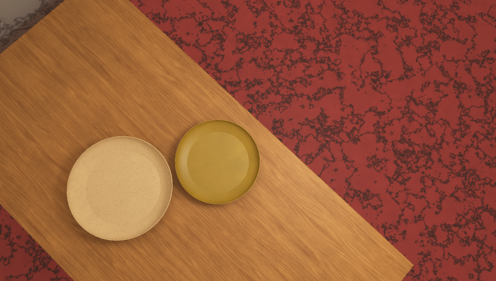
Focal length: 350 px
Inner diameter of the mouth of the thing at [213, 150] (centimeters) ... 19.8
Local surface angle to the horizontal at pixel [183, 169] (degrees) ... 25
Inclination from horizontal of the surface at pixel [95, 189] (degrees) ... 0
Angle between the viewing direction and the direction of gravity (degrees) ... 11
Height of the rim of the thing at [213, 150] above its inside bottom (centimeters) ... 2.1
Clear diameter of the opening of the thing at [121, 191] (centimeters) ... 23.2
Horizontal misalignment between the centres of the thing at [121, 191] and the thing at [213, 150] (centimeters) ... 22.9
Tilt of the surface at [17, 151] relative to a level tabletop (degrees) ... 0
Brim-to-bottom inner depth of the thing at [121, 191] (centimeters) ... 2.6
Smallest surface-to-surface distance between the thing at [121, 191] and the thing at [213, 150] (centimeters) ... 1.2
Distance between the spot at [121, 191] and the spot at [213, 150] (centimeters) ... 23.4
